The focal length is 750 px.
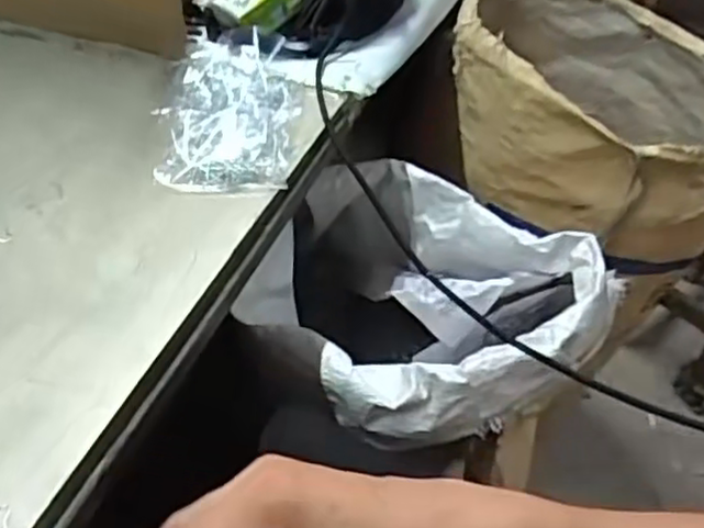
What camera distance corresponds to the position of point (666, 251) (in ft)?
3.061

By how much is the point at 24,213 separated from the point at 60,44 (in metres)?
0.279

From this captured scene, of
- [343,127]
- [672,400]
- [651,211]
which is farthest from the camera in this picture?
[672,400]

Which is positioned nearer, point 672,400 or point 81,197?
point 81,197

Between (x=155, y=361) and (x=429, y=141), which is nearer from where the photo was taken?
(x=155, y=361)

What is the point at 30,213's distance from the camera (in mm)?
511

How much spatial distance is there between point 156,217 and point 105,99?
0.545ft

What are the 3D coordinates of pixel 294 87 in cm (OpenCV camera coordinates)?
(-5.2, -15.9, 67.1)

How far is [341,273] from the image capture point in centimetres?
105.6

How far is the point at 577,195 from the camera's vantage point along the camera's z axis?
913 millimetres

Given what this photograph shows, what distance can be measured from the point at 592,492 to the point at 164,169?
1.196 metres

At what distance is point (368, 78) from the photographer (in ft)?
2.329

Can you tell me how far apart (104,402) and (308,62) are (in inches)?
16.67

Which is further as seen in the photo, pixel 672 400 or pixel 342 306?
pixel 672 400

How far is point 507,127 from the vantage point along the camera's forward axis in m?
0.903

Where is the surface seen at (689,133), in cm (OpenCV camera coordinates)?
(43.3, -17.4, 106.2)

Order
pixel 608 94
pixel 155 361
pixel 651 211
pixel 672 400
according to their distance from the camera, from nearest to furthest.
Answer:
pixel 155 361 → pixel 651 211 → pixel 608 94 → pixel 672 400

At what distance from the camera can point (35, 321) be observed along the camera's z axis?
0.440 m

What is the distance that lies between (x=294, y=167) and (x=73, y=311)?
0.211 m

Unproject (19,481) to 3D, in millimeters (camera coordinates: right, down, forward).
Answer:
(-163, 107, 355)

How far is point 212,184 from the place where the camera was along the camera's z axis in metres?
0.549

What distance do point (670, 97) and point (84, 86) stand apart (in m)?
0.810

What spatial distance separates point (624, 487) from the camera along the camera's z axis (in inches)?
58.72
